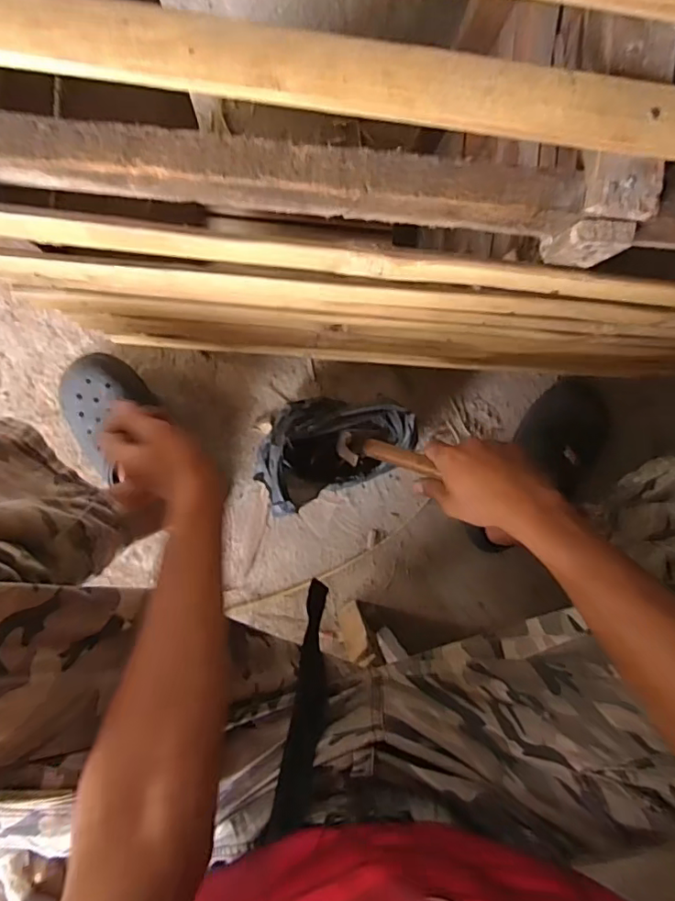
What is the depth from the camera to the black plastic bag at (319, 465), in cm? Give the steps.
Edge pixels: (256, 480), (410, 410)
Actual size across the line of sight ≈ 23.2 cm
Size in pixels = √((410 − 256)² + (480 − 410)²) = 169 px
Focal length ≈ 550 px
Depth = focal length × actual size ÷ size in pixels = 550 × 23.2 ÷ 169 = 75.5 cm
